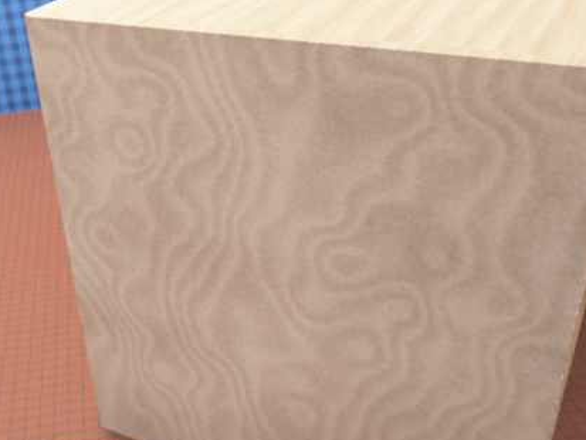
Question: How much farther into the scene does the point at (156, 347) lie than the point at (419, 330)?
(1) 0.026 metres (2) 0.049 metres (3) 0.092 metres (4) 0.173 metres
Answer: 3

Question: how far away is the point at (124, 224) from the camera in this shot
(1) 0.291 metres (2) 0.453 metres (3) 0.705 metres (4) 0.187 metres
Answer: 2

Question: Which is closer: the point at (190, 68), the point at (220, 287)?
(1) the point at (220, 287) (2) the point at (190, 68)
Answer: 2

Question: Give me the direct distance from the point at (180, 152) to the point at (419, 330).
(1) 0.153 metres (2) 0.218 metres
Answer: 1

Question: What's the z-distance of the point at (493, 297) from the camera?
(1) 0.659 metres (2) 0.214 metres (3) 0.375 metres (4) 1.156 metres
Answer: 3

Question: I'd like to know the distance between the point at (493, 297) and the point at (156, 347).
(1) 0.436 metres (2) 0.220 metres
Answer: 2

Question: Next, the distance between the point at (220, 287) and the point at (190, 68).
(1) 0.129 metres (2) 0.045 metres (3) 0.220 metres (4) 0.076 metres
Answer: 1

